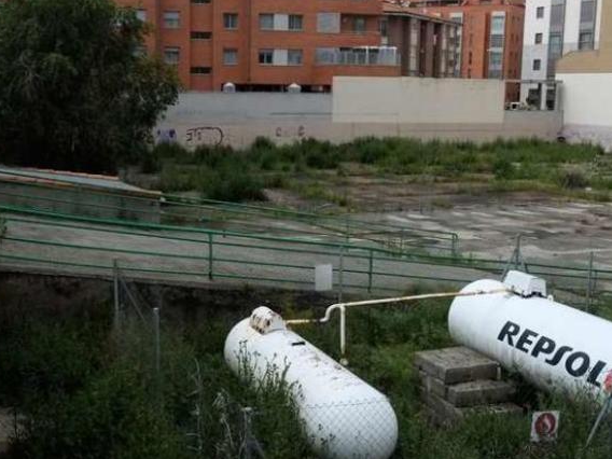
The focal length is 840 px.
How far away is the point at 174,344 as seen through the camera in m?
9.86

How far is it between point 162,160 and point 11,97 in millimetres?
13383

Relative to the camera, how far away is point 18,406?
345 inches

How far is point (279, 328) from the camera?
9312mm

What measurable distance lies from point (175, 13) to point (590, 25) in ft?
146

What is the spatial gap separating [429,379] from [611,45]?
48.9 m

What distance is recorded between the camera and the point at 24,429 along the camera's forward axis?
7.99 metres

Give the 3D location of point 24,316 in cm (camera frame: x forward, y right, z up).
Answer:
(1072, -364, -112)

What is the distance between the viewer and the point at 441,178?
35434 millimetres

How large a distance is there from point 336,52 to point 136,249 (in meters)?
44.6

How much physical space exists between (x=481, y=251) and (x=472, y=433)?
41.0ft

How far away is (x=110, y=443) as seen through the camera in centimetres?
739

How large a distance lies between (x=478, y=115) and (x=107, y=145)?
3086cm

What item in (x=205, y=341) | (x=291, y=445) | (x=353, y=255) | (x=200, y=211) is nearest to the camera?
(x=291, y=445)

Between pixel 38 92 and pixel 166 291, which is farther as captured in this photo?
pixel 38 92

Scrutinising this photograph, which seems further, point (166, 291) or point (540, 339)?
point (166, 291)

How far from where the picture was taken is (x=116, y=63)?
2611cm

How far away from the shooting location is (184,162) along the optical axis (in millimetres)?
38065

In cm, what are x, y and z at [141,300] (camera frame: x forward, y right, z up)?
(1139, -224, -96)

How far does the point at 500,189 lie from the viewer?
106ft

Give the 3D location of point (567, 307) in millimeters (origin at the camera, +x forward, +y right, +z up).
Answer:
(9576, 2935, -879)

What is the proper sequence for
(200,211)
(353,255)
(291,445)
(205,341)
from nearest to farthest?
(291,445) < (205,341) < (353,255) < (200,211)

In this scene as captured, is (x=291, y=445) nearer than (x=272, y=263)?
Yes
